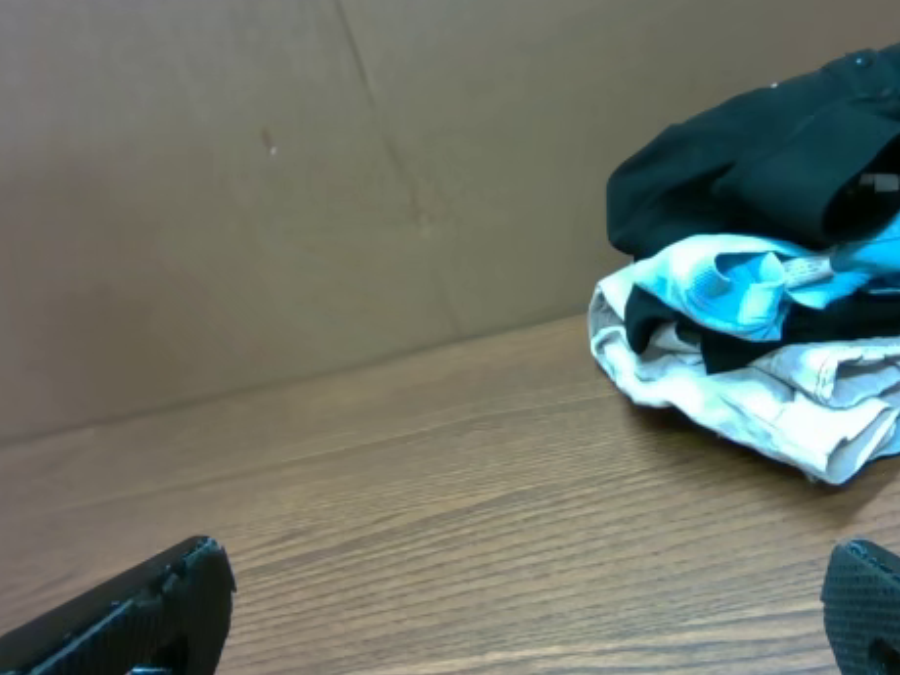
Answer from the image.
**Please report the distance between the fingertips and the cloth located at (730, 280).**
About 26.3 cm

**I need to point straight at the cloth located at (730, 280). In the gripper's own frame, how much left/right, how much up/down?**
Right by 10.4 cm and down by 3.7 cm

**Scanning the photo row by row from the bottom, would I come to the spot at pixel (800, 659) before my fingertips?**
Yes

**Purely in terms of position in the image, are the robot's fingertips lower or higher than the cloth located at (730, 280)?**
Lower

